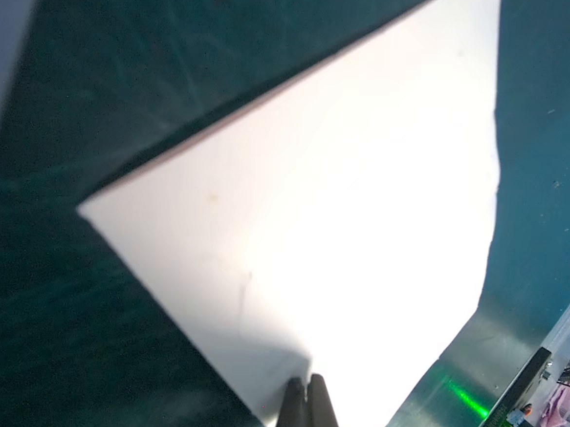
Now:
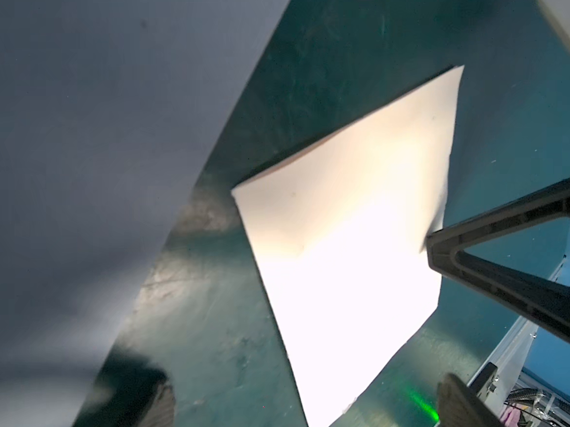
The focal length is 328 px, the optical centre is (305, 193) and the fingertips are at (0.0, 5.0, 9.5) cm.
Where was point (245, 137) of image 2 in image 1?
[80, 101]
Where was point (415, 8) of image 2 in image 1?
out of view
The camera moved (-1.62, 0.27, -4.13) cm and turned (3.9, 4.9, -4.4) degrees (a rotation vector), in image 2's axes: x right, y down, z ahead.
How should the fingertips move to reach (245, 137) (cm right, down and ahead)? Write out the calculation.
Match in image 1: (80, 101)
Lens distortion: small
With the camera's turn undone = (80, 101) rotated by (-3.9, -4.9, 4.4) degrees = (48, 101)
Shift in x = 48 − 245 = -197 px
Pixels from centre = 48 − 305 = -257 px
Depth = (focal length × move right − pixels from centre × move ahead) ÷ shift = (328 × (-1.62) − (-257) × (-4.13)) ÷ (-197) = (-531.36 − 1061.41) ÷ (-197) = -1592.77 ÷ (-197) = 8.1 cm
Right of the camera = (x − centre x) × depth ÷ focal length = (245 − 305) × 8.1 ÷ 328 = -1.5 cm
Down from the camera = (y − centre y) × depth ÷ focal length = (137 − 193) × 8.1 ÷ 328 = -1.4 cm
Offset = (right, down, depth) − fingertips = (-1.5, -1.4, 8.1) − (0.0, 5.0, 9.5) = (-1.5, -6.4, -1.4) cm
Would closing now pinch that exact spot? no
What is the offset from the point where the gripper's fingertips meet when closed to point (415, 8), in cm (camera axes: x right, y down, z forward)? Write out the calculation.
Match in image 1: out of view, so can't triangulate
Depth ≈ 10.3 cm
Right of the camera ≈ 3.5 cm
Down from the camera ≈ -5.5 cm
Offset = (right, down, depth) − fingertips = (3.5, -5.5, 10.3) − (0.0, 5.0, 9.5) = (3.5, -10.5, 0.8) cm
Would closing now pinch that exact spot? no
